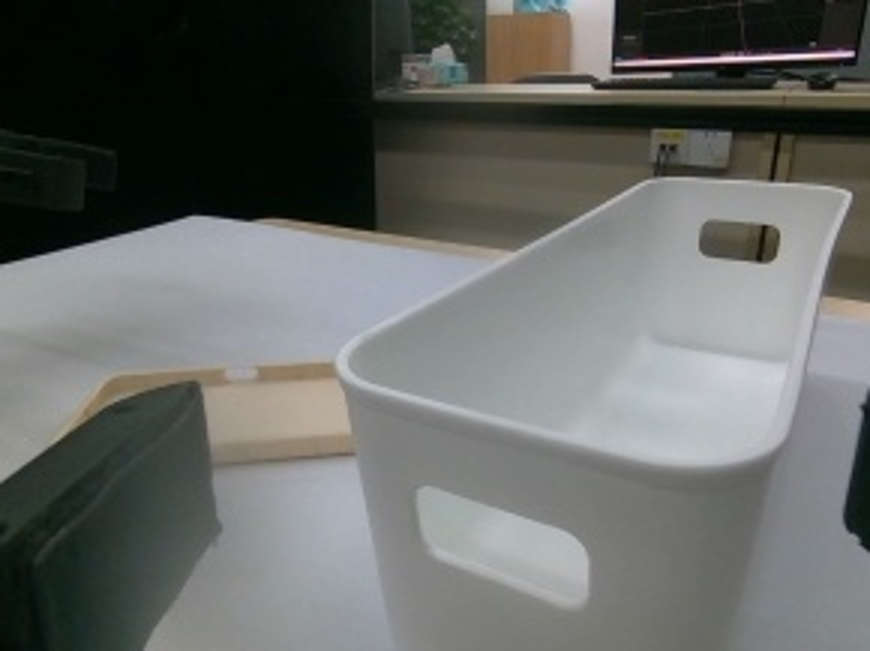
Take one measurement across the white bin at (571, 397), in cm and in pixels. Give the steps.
Physical size ≈ 9.3 cm
Opposite edges: (341, 364), (770, 476)
Apparent size = sqrt((770 - 341)^2 + (476 - 364)^2) = 443 px
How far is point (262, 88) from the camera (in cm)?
156.6
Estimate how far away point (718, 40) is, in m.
1.639
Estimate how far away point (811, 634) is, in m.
0.201
